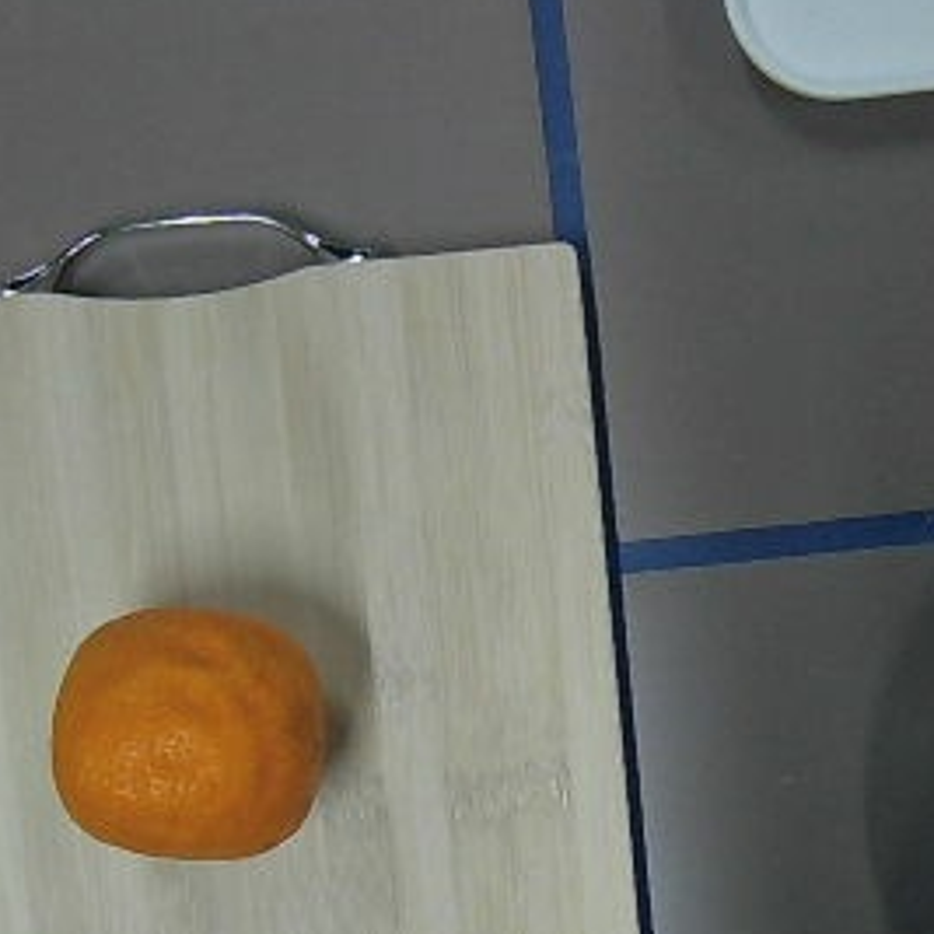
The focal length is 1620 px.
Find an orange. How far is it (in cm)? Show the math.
Pixel: (190, 708)
Opposite edges: (54, 734), (323, 734)
Size in pixels = 323 - 54 = 269 px
True size: about 7.3 cm
Depth = focal length * true size / size in pixels = 1620 * 7.3 / 269 = 44.0 cm
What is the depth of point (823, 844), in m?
0.50
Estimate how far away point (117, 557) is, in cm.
49.3
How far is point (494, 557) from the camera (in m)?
0.49
